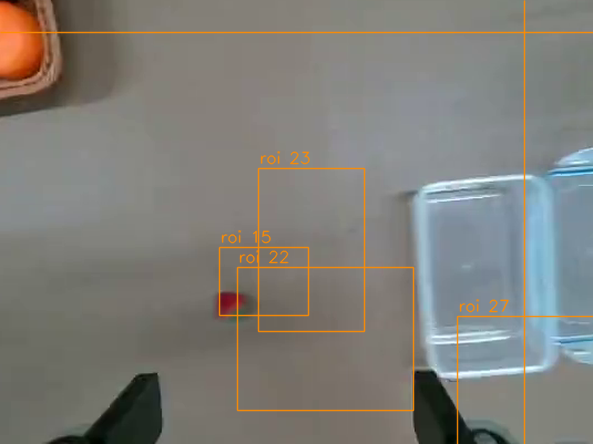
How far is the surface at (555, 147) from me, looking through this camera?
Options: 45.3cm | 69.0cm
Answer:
45.3cm
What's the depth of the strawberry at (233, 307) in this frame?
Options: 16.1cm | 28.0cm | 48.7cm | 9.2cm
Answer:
48.7cm
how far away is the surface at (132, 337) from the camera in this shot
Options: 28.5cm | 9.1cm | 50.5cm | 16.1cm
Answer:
50.5cm
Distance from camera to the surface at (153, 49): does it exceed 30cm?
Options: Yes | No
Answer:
Yes
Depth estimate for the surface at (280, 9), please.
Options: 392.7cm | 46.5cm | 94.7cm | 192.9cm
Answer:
46.5cm
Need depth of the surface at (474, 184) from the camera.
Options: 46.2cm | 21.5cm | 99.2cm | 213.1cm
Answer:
46.2cm
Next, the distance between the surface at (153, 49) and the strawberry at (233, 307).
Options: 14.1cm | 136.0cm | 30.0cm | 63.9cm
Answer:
30.0cm
